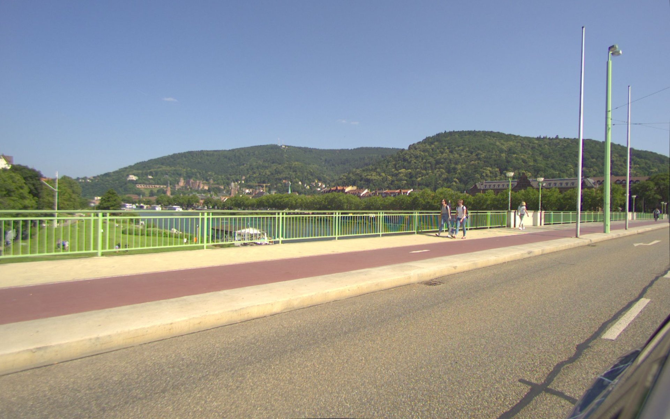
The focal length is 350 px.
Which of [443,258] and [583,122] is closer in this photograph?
[443,258]

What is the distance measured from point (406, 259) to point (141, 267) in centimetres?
586

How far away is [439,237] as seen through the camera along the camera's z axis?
14.4 m

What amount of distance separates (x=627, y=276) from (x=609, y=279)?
969 mm

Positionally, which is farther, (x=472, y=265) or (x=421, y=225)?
(x=421, y=225)

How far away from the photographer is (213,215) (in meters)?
9.71

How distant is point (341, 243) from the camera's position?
454 inches

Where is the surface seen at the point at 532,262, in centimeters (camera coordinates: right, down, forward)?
(577, 157, 992)

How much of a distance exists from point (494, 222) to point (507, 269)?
13.6m

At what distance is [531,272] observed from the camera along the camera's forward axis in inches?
326

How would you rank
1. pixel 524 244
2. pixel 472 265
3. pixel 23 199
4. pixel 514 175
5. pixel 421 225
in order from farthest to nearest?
pixel 23 199 → pixel 514 175 → pixel 421 225 → pixel 524 244 → pixel 472 265

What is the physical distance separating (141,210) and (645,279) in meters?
11.5

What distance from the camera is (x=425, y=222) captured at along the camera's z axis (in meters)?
16.3

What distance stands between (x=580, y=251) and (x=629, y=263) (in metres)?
3.14

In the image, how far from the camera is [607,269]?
873cm

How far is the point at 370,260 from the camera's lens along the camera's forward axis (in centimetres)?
830

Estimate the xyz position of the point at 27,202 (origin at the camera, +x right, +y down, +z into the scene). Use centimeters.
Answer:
(-5676, -50, 6487)

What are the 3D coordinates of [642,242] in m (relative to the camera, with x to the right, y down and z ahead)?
(14.73, 1.66, 16.35)

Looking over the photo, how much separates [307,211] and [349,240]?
1934 mm

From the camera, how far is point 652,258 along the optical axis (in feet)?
35.3

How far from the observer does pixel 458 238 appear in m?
14.3

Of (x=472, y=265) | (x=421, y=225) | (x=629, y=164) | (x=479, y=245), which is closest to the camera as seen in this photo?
(x=472, y=265)

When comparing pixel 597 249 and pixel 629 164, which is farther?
pixel 629 164
